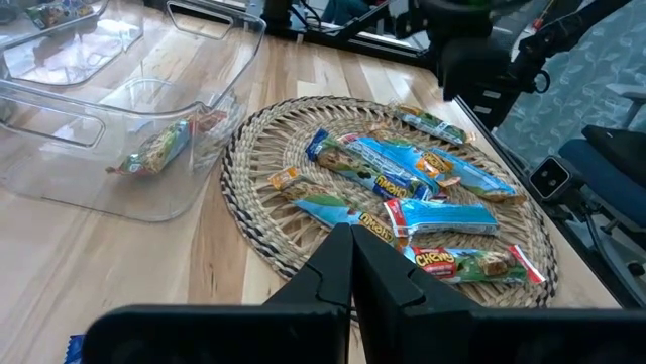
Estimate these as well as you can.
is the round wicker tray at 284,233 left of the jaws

Yep.

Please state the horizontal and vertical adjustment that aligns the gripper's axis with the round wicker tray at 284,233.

Left 0.044 metres; down 0.070 metres.

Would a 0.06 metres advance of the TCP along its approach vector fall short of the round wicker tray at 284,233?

Yep.

